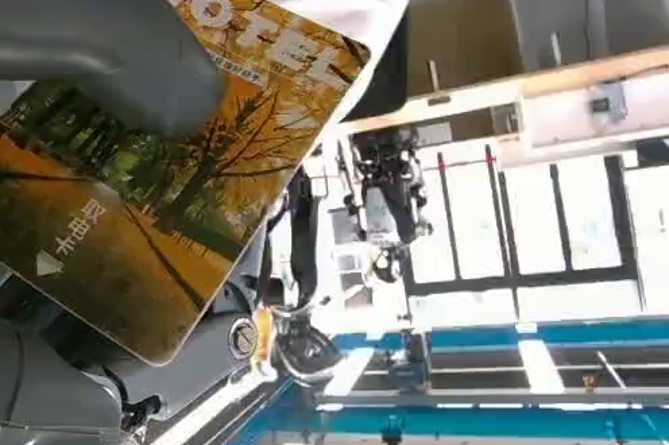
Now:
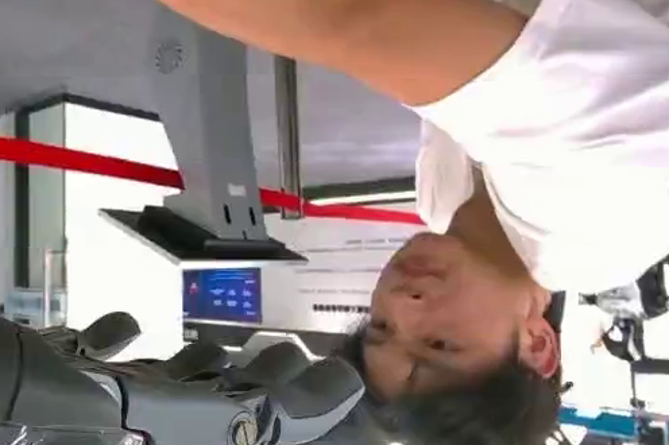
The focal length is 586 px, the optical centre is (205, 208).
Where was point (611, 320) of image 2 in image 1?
[378, 251]
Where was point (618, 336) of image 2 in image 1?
[383, 263]
